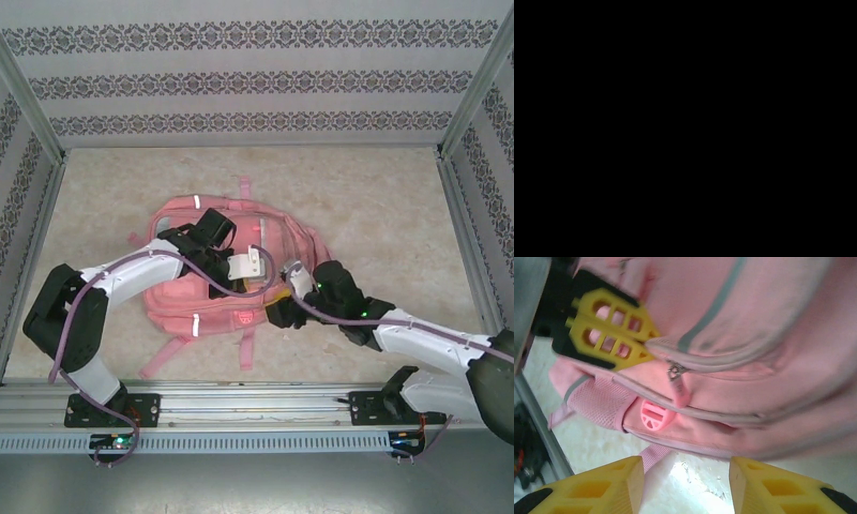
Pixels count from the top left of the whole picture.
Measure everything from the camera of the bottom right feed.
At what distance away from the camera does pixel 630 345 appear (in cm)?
14.7

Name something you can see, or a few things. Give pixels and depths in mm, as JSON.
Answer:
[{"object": "round pink badge", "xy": [654, 415], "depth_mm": 181}]

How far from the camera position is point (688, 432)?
16.4 centimetres

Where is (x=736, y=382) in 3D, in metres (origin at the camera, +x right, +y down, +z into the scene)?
(0.035, -0.004, 0.144)

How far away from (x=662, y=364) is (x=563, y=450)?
0.857 ft

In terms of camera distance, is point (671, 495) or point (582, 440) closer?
point (671, 495)

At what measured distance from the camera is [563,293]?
115mm

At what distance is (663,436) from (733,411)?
67 mm

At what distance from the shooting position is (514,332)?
0.108 meters

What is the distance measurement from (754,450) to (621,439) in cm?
17.2

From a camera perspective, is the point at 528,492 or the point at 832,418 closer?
the point at 832,418

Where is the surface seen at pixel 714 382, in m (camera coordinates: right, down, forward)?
(0.020, -0.004, 0.152)

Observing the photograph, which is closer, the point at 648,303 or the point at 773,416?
the point at 773,416

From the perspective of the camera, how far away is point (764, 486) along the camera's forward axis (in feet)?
0.217

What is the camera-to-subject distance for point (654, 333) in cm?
15.5

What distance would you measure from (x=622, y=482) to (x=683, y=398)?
89 millimetres

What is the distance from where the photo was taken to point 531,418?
1.357ft

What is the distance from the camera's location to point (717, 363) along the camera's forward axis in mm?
128
